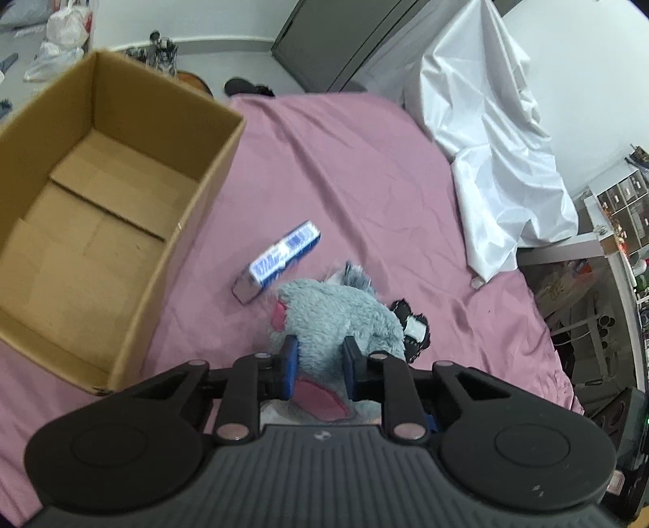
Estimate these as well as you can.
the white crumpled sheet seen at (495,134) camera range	22.2 inches
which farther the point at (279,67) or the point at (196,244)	The point at (279,67)
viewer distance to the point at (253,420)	2.5 inches
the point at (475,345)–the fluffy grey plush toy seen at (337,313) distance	10.8 inches
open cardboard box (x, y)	(102,228)
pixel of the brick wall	No brick wall in this image
